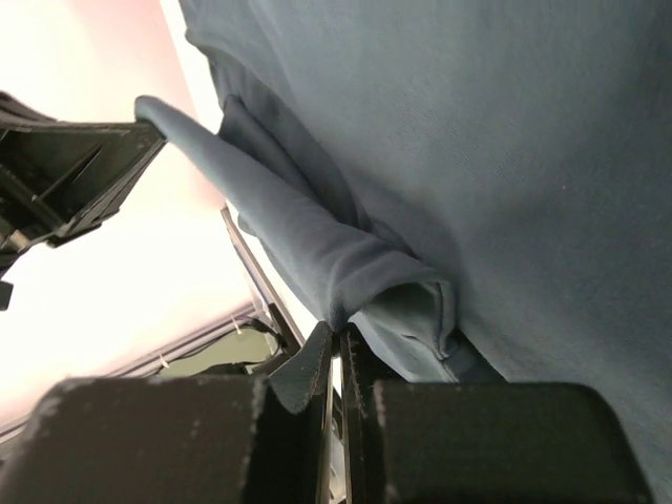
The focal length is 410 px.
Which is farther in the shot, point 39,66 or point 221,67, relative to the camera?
point 39,66

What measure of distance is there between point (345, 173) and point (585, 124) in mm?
106

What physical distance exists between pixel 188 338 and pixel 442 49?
811mm

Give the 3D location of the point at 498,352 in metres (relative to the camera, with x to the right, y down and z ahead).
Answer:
(0.054, 0.024, 0.127)

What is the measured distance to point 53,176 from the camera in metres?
0.26

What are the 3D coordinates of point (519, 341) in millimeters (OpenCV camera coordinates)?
(56, 19, 115)

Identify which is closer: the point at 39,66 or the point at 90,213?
the point at 90,213

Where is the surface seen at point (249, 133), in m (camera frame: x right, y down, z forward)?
(-0.044, -0.081, 0.229)

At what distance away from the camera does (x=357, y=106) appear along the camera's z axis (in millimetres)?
140

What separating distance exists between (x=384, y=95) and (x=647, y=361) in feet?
0.32

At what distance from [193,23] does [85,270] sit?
1.713ft

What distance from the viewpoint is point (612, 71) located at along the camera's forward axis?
6.4 centimetres

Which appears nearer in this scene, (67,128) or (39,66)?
(67,128)

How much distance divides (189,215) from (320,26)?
58.6cm

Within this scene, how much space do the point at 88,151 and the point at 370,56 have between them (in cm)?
20.8

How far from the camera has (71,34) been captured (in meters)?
0.44

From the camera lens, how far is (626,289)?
8.0 cm

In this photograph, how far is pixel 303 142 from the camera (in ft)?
0.63

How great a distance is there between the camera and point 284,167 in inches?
8.22

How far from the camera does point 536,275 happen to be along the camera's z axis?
0.327ft

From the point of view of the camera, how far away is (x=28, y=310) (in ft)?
2.11

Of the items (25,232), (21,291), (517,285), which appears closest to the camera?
(517,285)

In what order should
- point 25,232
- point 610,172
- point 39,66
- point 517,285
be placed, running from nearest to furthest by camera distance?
point 610,172 → point 517,285 → point 25,232 → point 39,66
